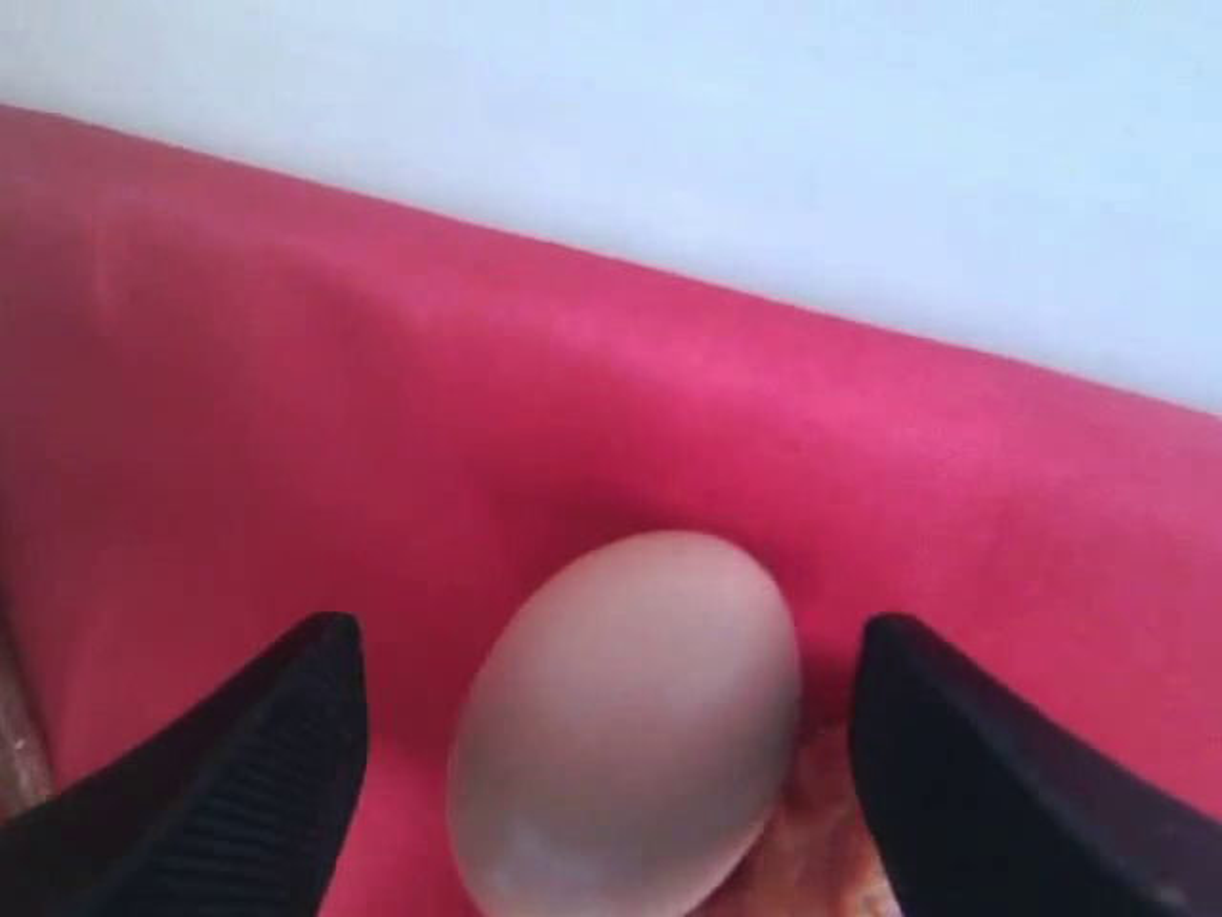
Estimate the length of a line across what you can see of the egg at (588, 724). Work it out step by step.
Physical size ≈ 4.1 cm
Edges: (459, 724), (797, 724)
Apparent size = 797 - 459 = 338 px
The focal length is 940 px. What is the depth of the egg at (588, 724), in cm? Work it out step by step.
Depth = focal length * physical size / apparent size = 940 * 4.1 / 338 = 11.4 cm
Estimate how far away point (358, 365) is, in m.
0.141
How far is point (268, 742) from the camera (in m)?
0.089
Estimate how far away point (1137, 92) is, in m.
0.128
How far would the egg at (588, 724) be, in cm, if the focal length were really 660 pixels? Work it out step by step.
Depth = focal length * physical size / apparent size = 660 * 4.1 / 338 = 8.0 cm
